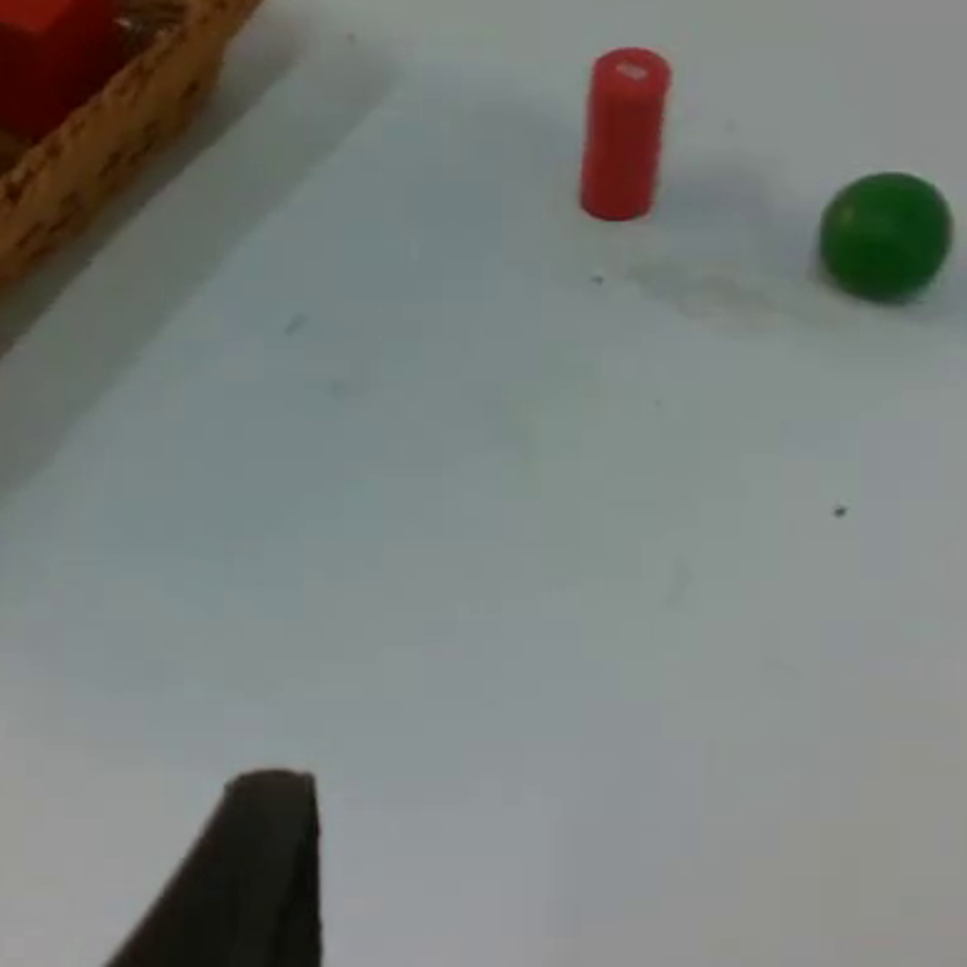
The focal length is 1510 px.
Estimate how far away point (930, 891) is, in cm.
40.2
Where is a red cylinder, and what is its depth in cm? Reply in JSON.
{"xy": [627, 95], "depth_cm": 53.6}
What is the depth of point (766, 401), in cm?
51.7
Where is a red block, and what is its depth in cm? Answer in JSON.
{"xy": [26, 23], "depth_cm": 56.7}
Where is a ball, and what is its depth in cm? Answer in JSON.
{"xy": [888, 222], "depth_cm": 52.1}
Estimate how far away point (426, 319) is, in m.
0.55
